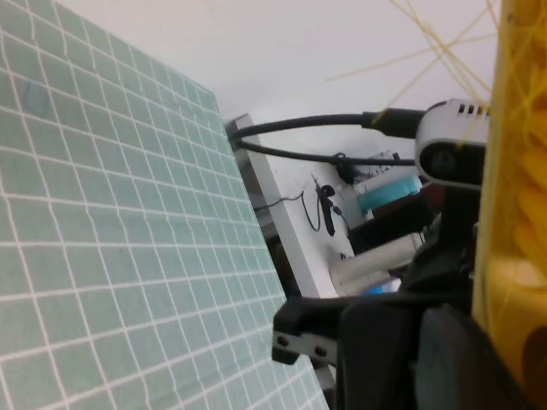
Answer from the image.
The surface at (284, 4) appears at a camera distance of 79.5 cm.
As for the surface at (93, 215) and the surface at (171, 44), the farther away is the surface at (171, 44).
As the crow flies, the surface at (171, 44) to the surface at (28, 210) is 39.7 cm.
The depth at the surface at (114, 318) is 51.1 cm.
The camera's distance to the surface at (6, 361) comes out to 39.1 cm.
